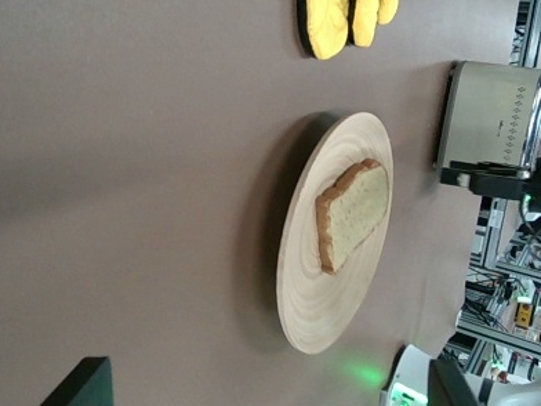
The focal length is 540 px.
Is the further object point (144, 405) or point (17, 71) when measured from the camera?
point (144, 405)

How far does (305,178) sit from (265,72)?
0.112 meters

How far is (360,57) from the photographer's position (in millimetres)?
683

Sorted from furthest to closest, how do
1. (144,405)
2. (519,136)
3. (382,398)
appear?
(382,398)
(519,136)
(144,405)

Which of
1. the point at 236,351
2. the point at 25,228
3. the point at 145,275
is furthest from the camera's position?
the point at 236,351

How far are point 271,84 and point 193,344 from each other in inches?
10.24

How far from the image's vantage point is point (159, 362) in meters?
0.476

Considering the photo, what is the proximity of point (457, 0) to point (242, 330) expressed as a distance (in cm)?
77.4

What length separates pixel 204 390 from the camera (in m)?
0.550

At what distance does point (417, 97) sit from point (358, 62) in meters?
0.273

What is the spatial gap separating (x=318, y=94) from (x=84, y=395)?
512 mm

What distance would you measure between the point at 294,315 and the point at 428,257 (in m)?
0.705

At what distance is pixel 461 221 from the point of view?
1483 mm

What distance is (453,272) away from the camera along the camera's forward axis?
1542 millimetres

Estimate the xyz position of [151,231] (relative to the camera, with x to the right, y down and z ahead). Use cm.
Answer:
(-9.3, 2.2, 42.9)

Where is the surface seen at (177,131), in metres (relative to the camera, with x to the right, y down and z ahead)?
(-0.073, -0.057, 0.429)

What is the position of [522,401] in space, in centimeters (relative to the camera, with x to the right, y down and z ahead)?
(53.3, 41.9, 110.5)

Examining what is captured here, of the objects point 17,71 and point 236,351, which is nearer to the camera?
point 17,71

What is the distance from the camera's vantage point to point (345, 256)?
0.692 metres

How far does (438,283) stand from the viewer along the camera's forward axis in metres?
1.385

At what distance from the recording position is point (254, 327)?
0.607 meters

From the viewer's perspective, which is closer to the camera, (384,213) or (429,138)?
(384,213)

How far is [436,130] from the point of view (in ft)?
3.490
